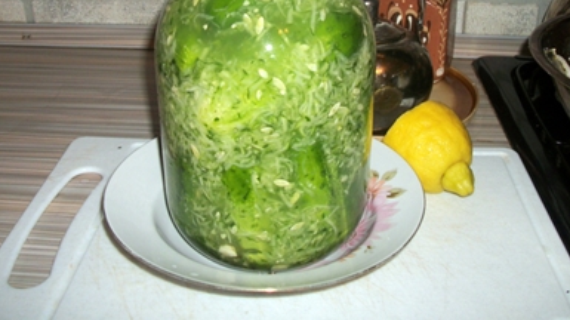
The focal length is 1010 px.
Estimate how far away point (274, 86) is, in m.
0.654
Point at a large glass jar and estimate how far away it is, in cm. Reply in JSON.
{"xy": [265, 92], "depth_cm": 65.4}
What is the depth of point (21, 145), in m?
0.925
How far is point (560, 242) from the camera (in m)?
0.760
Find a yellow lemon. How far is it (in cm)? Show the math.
Location: (434, 147)
Endpoints: (407, 111), (470, 193)
Apparent size = √((470 − 407)² + (193 − 111)²) = 103 px
Real size ≈ 8.3 cm
Depth = focal length × real size / apparent size = 1010 × 8.3 / 103 = 81.4 cm
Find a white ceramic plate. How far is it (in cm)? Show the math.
Location: (199, 270)
Endpoints: (107, 222), (415, 228)
Apparent size = √((415 − 107)² + (228 − 222)²) = 308 px
Real size ≈ 22.3 cm
Depth = focal length × real size / apparent size = 1010 × 22.3 / 308 = 73.1 cm
